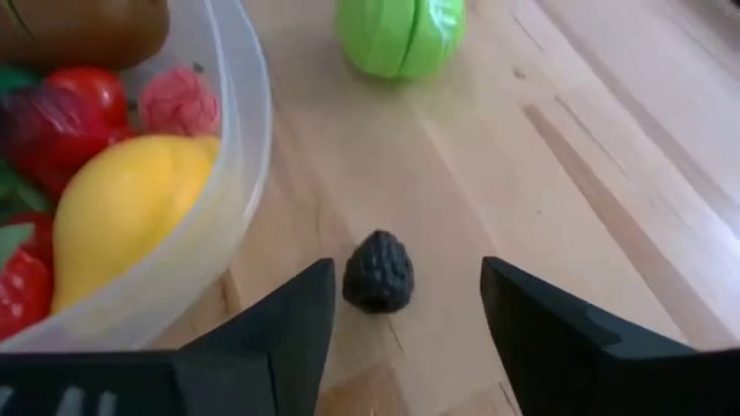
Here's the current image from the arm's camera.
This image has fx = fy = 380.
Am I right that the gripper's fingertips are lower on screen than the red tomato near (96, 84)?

yes

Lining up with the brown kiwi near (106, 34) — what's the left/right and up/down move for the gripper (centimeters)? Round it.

10 to the left and 7 up

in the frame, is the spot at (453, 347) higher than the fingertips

no

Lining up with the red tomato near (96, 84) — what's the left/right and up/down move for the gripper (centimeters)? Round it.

10 to the left and 5 up

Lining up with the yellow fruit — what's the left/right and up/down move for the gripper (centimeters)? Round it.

7 to the left and 3 up

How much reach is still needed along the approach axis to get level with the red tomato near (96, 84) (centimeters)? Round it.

3

